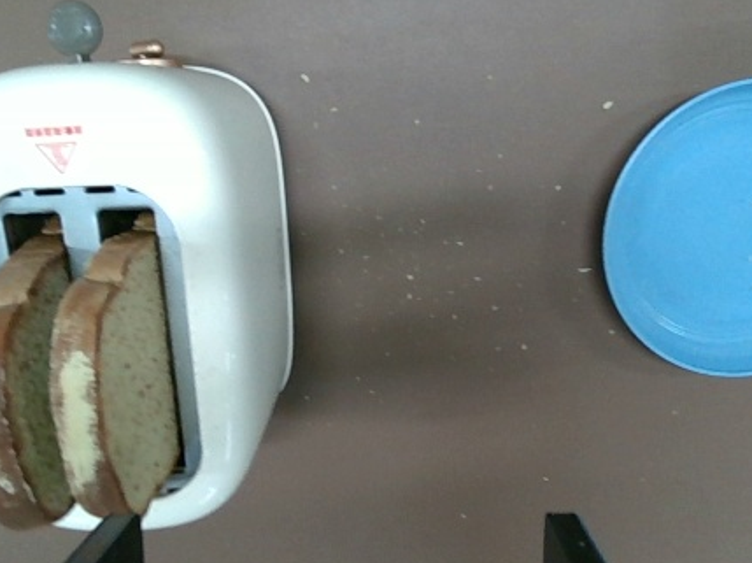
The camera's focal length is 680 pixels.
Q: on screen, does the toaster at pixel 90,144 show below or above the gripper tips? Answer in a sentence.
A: In the frame, the toaster at pixel 90,144 is above the gripper tips.
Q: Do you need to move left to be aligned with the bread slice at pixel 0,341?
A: Yes
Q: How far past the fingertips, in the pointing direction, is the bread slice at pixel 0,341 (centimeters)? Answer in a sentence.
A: Along the gripper's pointing direction, the bread slice at pixel 0,341 lies ahead of the fingertips by 8.0 centimeters.
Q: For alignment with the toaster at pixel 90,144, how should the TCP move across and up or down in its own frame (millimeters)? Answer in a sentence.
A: In the gripper's frame, pointing the fingers straight at the toaster at pixel 90,144 calls for a shift of 115 millimeters to the left and 104 millimeters up.
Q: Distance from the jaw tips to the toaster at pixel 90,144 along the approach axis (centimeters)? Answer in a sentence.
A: Depth-wise, along the approach, the toaster at pixel 90,144 lies in front of the fingers by 12.7 centimeters.
